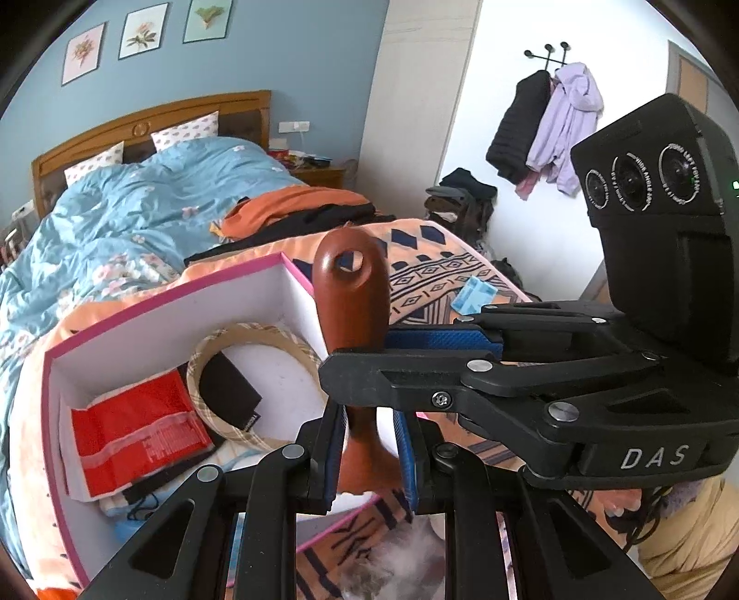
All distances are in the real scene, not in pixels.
Between the spot at pixel (x=380, y=173) and the spot at pixel (x=372, y=179), the distance is 0.110 m.
The depth of the spot at pixel (x=442, y=357) is 0.077 m.
The range from the camera to the spot at pixel (x=568, y=133) is 0.843 m.
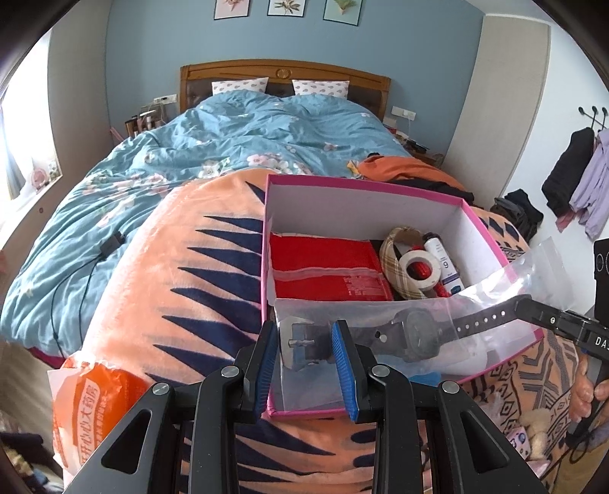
Between the spot at pixel (x=327, y=275) and the spot at pixel (x=408, y=194), the distance is 0.164 m.
The depth of the spot at pixel (x=408, y=194) is 0.288 m.
The range from the camera to the spot at pixel (x=327, y=275) is 0.252 m.
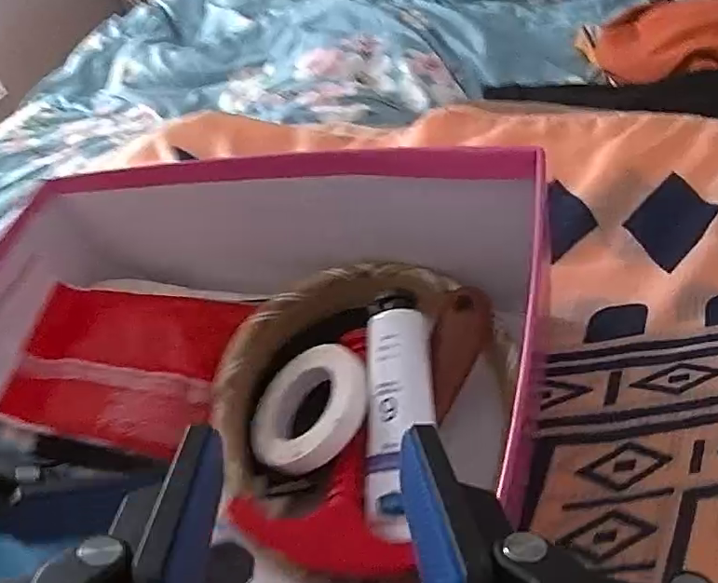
Between the spot at pixel (x=303, y=384) and the spot at pixel (x=440, y=101), the distance is 0.510 m.
The depth of the spot at pixel (x=440, y=101) is 0.673 m.
The range from the camera to the spot at pixel (x=583, y=134) is 0.372 m.
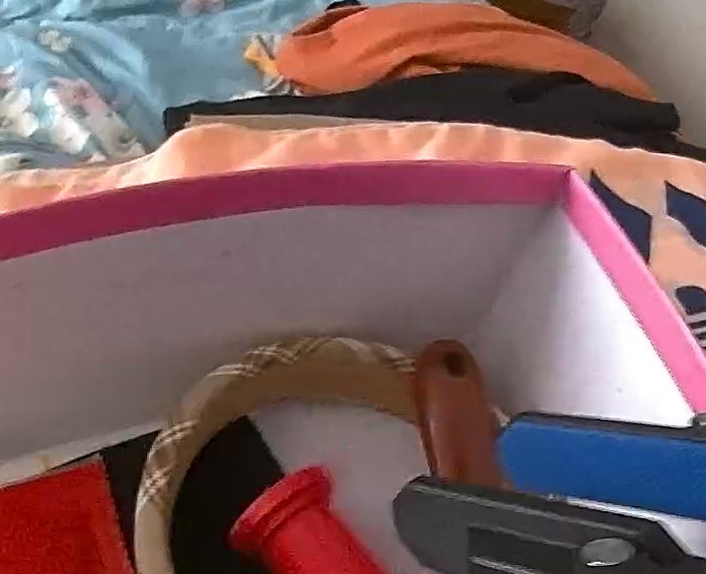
Between the spot at pixel (x=153, y=279) and the spot at pixel (x=218, y=296), the distance is 0.021 m.
The depth of the spot at pixel (x=673, y=336) is 0.149 m.
The range from the camera to the spot at pixel (x=514, y=472) is 0.125 m.
